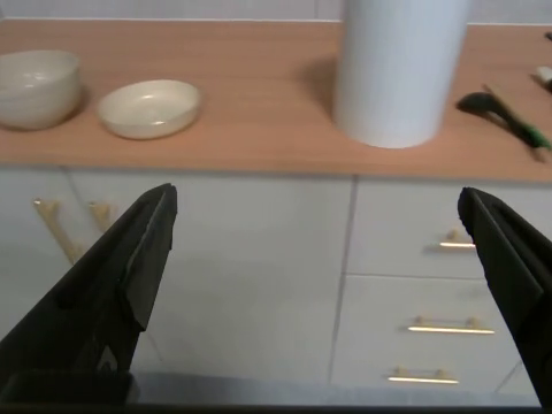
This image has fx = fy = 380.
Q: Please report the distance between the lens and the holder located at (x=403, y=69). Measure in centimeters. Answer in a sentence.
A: From the viewpoint of this photo, the holder located at (x=403, y=69) is 39.0 centimeters away.
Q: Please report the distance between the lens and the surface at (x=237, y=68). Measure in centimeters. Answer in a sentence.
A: From the viewpoint of this photo, the surface at (x=237, y=68) is 63.1 centimeters away.
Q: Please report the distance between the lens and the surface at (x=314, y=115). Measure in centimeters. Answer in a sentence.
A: From the viewpoint of this photo, the surface at (x=314, y=115) is 50.8 centimeters away.
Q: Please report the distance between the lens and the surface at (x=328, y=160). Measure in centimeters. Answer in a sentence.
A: From the viewpoint of this photo, the surface at (x=328, y=160) is 43.8 centimeters away.
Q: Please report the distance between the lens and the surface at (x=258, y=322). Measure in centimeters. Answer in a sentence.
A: From the viewpoint of this photo, the surface at (x=258, y=322) is 77.7 centimeters away.
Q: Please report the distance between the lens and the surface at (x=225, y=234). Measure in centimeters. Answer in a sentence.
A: From the viewpoint of this photo, the surface at (x=225, y=234) is 57.1 centimeters away.
